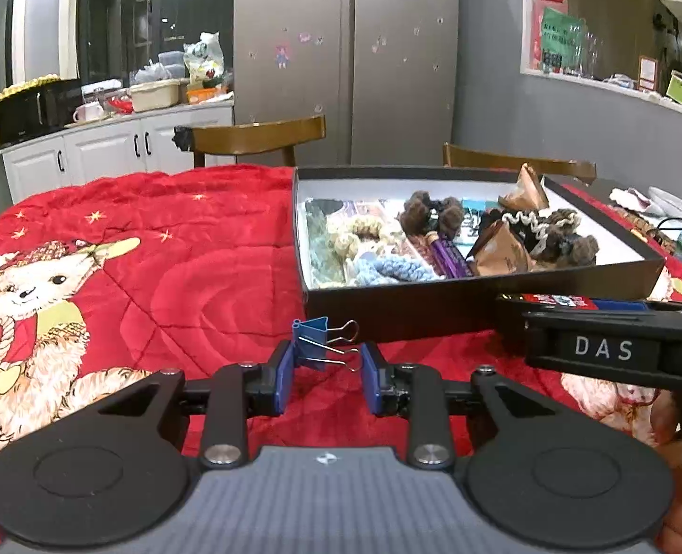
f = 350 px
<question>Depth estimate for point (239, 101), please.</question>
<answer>116.2cm</answer>
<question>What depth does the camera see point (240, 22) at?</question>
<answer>99.7cm</answer>
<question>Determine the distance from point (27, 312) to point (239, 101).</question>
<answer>119.0cm</answer>
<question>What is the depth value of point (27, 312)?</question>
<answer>19.6cm</answer>
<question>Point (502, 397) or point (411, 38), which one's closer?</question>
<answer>Point (502, 397)</answer>
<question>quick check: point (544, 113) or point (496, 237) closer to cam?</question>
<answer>Point (496, 237)</answer>
